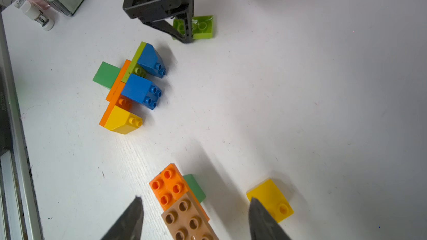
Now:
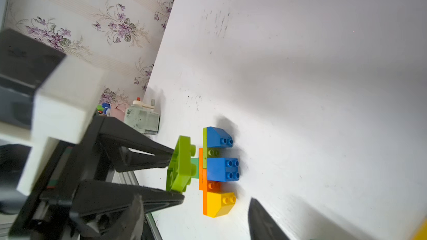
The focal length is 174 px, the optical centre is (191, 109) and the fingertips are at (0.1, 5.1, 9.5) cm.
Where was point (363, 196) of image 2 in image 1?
[242, 156]
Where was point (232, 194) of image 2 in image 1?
[140, 119]
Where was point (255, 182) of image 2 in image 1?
[168, 118]
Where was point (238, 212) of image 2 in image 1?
[137, 137]
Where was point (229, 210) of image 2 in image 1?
[128, 132]
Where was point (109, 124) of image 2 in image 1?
out of view
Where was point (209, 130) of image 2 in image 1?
[148, 48]
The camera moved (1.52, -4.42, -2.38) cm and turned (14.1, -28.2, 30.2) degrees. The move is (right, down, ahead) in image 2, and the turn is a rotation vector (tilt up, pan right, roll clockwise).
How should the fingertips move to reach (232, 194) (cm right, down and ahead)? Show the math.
In image 1: (140, 119)
Lens distortion: small, but non-square pixels can throw off triangulation
Depth by eye ≈ 25.8 cm
Right of the camera ≈ 6.1 cm
Down from the camera ≈ 11.8 cm
From the fingertips = (right, down, depth) − fingertips = (6.1, 11.8, 25.8) − (0.1, 5.1, 9.5) = (6.0, 6.7, 16.3) cm
Would the fingertips close on that exact spot? no
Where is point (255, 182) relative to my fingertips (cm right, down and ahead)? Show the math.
In image 1: (168, 118)
Lens distortion: small, but non-square pixels can throw off triangulation
Depth by eye ≈ 24.2 cm
Right of the camera ≈ 9.0 cm
Down from the camera ≈ 9.5 cm
From the fingertips = (right, down, depth) − fingertips = (9.0, 9.5, 24.2) − (0.1, 5.1, 9.5) = (8.9, 4.4, 14.7) cm
Would the fingertips close on that exact spot? no
